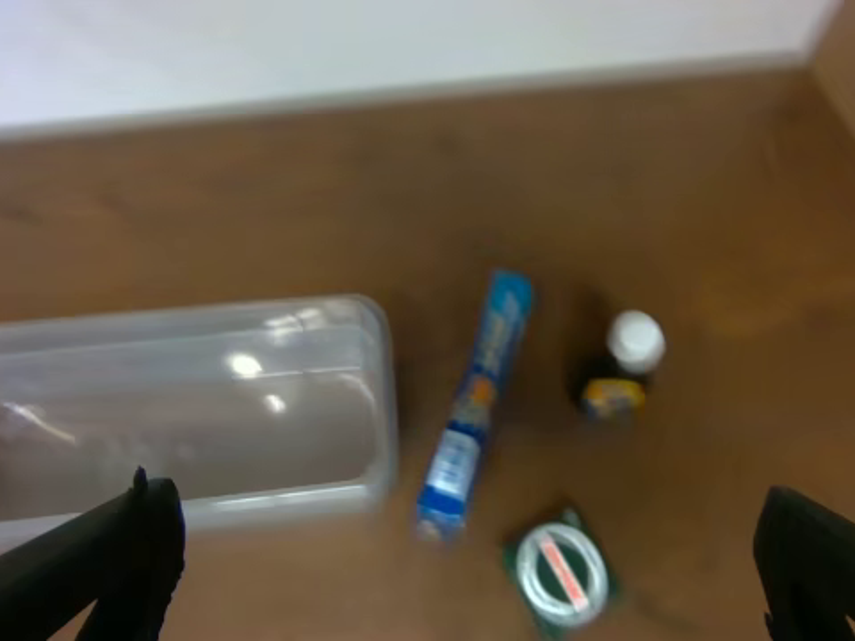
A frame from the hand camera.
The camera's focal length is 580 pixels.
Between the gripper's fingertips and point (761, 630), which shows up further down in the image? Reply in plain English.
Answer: In the image, point (761, 630) appears further down.
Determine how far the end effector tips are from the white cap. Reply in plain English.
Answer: Straight-line range from the fingertips to the white cap: 30.4 cm.
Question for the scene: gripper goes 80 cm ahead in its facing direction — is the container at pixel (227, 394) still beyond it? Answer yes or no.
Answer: no
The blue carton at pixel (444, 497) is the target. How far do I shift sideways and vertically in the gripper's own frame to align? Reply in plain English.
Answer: The alignment correction needed for the blue carton at pixel (444, 497) in the gripper's own frame is 1.5 cm to the left and 16.0 cm down.
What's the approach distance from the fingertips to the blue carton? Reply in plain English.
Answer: In the gripper's forward direction, the gap from the tips to the blue carton measures 18.7 cm.
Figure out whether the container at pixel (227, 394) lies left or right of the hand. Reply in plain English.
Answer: With the gripper as reference, the container at pixel (227, 394) sits to the left.
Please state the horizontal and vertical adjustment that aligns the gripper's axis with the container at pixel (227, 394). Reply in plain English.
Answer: To center the container at pixel (227, 394) on the tool axis, the gripper moves 19.7 cm to the left and 17.7 cm down.
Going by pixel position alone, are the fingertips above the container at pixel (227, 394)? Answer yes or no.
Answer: No.
